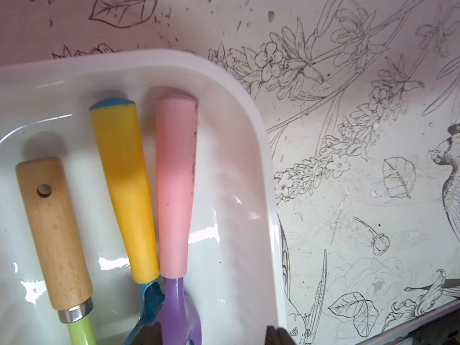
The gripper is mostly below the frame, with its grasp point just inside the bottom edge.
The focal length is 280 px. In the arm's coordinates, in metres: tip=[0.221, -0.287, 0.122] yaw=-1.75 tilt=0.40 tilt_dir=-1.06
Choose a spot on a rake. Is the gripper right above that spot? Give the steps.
Rake: at (174, 197)
Where the gripper would land: (176, 247)
Gap right in the picture: about 0.000 m
Gap up in the picture: about 0.028 m
Picture right, in the arm's axes = (cos(yaw), sin(yaw)) = (cos(-1.75), sin(-1.75)) = (-0.178, -0.984)
Picture up, in the arm's axes = (-sin(yaw), cos(yaw)) = (0.984, -0.178)
Move = gap right * picture right + gap up * picture up = 0.000 * (-0.178, -0.984) + 0.028 * (0.984, -0.178) = (0.028, -0.005) m
New position = tip + move = (0.221, -0.287) + (0.028, -0.005) = (0.249, -0.292) m
Length of the move = sqrt(0.028^2 + (-0.005)^2) = 0.028 m
Lined up (within 0.02 m)? 0.028 >= 0.02, so no
